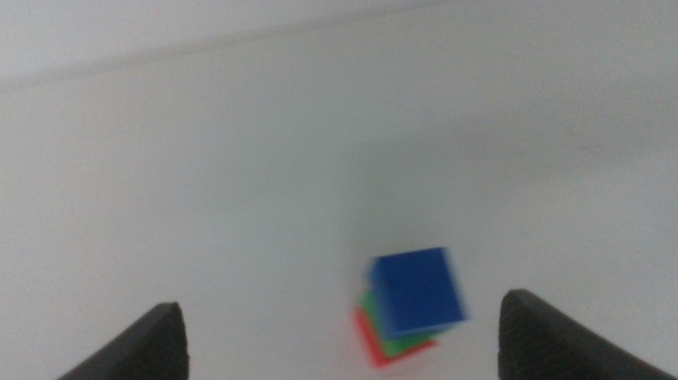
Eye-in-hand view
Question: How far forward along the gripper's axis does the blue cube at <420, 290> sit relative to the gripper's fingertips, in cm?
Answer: About 19 cm

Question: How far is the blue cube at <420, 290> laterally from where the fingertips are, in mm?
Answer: 53 mm right

